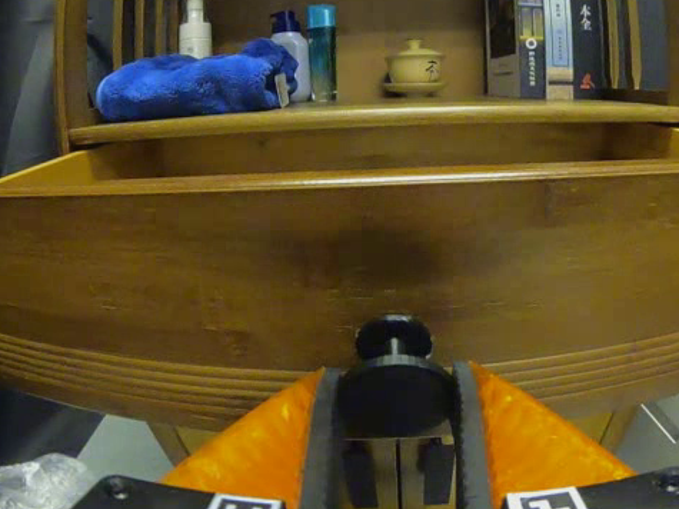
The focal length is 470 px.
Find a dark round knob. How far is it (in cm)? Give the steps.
Location: (393, 328)
Opposite edges: (356, 337), (428, 334)
Apparent span = √((428 - 356)² + (337 - 334)²) = 72 px
Actual span ≈ 2.4 cm
Distance from the camera = focal length · actual span / apparent span = 470 · 2.4 / 72 = 15.7 cm
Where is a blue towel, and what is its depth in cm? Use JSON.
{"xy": [172, 85], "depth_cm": 37.0}
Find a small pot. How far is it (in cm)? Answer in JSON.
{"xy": [413, 67], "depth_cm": 60.5}
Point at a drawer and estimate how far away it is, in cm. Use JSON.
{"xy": [165, 270], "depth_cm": 15.4}
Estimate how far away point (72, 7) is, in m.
0.314
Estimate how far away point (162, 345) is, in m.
0.161
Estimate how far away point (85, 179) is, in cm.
32.7
